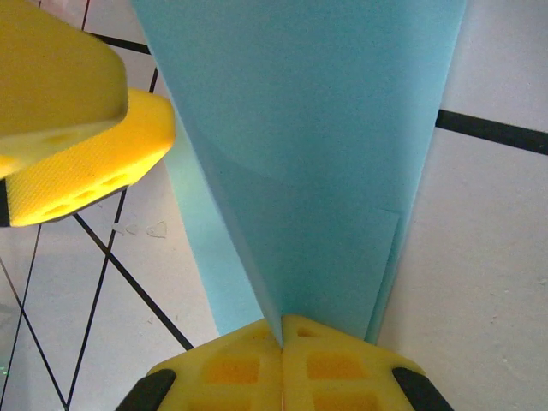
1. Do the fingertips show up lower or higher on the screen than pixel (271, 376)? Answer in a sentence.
The fingertips are higher in the camera image.
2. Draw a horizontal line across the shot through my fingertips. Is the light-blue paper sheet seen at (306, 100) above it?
Yes.
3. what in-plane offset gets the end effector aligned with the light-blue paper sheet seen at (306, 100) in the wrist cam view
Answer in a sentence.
That's 0.8 centimeters right and 5.6 centimeters up.
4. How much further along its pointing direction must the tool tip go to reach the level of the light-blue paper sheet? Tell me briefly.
Around 3.9 centimeters forward.
